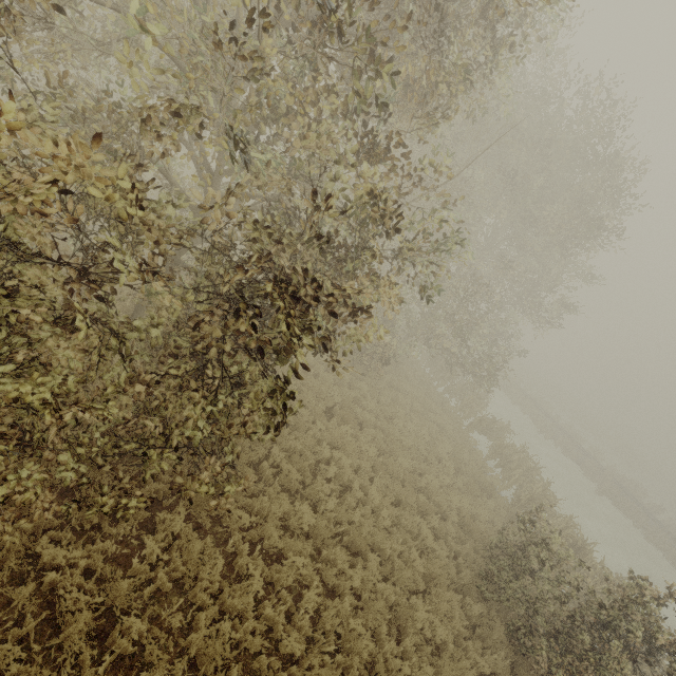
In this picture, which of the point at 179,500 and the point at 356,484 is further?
the point at 356,484

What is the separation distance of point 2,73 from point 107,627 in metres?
8.20

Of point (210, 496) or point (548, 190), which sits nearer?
point (210, 496)

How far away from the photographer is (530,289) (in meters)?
19.1

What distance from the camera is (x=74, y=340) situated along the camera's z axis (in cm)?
324

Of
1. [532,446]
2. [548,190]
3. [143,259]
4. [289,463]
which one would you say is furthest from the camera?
[532,446]

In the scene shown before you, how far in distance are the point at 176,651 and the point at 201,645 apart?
0.37 metres

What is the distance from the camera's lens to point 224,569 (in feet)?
20.3

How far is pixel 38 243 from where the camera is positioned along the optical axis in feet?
8.86

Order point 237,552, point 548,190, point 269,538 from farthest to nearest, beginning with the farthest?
point 548,190
point 269,538
point 237,552

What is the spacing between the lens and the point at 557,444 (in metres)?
30.8

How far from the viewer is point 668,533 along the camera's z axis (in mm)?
28703

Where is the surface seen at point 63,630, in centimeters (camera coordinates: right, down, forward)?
(-358, 381, 441)

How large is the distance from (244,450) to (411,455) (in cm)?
702

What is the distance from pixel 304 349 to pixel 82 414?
34.4 feet

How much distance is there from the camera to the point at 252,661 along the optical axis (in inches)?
215

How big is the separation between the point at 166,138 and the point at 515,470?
19305mm

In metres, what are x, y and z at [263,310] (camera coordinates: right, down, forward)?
(-1.18, -0.44, 5.34)

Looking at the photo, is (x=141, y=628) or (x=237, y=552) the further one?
(x=237, y=552)

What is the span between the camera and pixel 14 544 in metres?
4.37

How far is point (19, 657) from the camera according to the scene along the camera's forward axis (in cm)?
393

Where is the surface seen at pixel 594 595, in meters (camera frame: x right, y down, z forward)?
(5.99, 6.01, 7.90)

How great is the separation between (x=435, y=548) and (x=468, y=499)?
13.3 feet
